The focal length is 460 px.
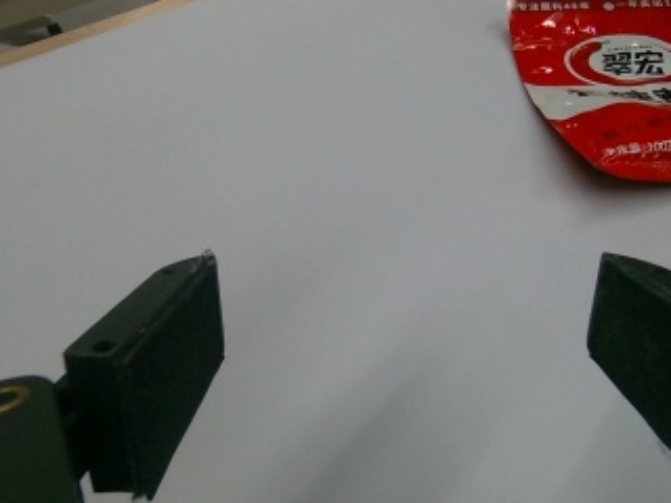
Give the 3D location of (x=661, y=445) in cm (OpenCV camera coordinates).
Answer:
(11.1, 6.6, 14.9)

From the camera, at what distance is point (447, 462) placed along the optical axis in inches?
5.97

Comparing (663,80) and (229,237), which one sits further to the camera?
(663,80)

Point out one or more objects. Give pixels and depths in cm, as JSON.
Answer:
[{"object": "pouch", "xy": [646, 84], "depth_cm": 29.4}]

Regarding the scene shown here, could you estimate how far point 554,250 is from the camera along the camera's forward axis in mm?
208

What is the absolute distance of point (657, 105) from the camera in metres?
0.25

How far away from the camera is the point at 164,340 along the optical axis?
0.246 feet

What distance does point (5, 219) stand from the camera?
0.825ft

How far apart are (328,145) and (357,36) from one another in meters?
0.15

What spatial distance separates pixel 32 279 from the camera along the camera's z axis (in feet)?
0.73

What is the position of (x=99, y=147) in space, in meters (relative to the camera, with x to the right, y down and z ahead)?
(-0.147, -0.065, 0.290)

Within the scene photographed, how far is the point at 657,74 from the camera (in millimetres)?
301

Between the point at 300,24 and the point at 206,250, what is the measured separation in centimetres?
26.3

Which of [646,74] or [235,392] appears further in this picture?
[646,74]

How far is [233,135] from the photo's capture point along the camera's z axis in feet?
0.95

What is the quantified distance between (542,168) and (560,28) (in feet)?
0.54

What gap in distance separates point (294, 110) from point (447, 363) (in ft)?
0.66

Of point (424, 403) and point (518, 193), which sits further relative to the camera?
point (518, 193)
